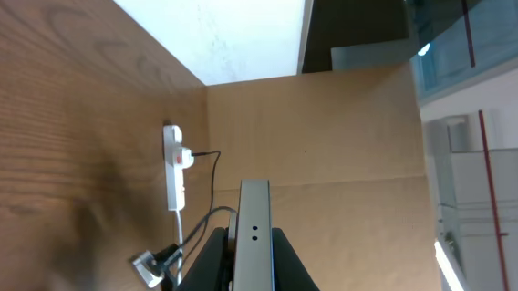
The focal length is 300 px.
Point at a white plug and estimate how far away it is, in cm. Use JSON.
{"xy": [178, 153], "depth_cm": 70.7}
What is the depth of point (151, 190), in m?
0.638
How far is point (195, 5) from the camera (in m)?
0.590
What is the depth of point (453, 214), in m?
2.835
